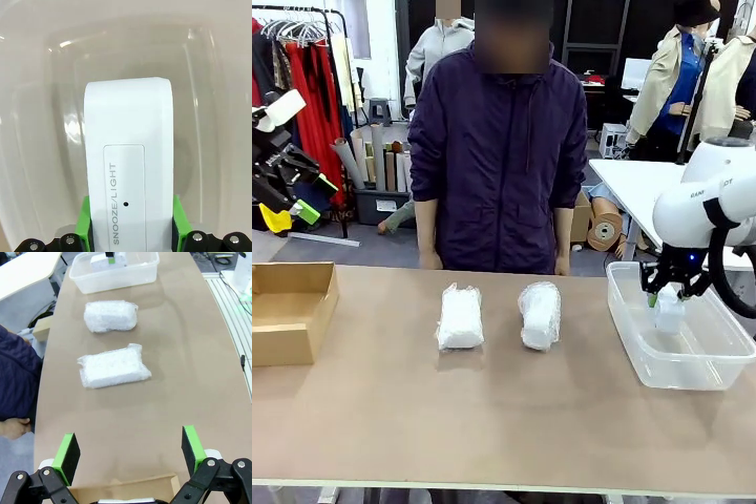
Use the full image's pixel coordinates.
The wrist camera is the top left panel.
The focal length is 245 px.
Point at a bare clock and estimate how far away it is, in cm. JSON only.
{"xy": [127, 143], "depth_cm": 11.6}
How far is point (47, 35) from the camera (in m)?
0.22
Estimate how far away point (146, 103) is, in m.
0.11
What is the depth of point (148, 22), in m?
0.22
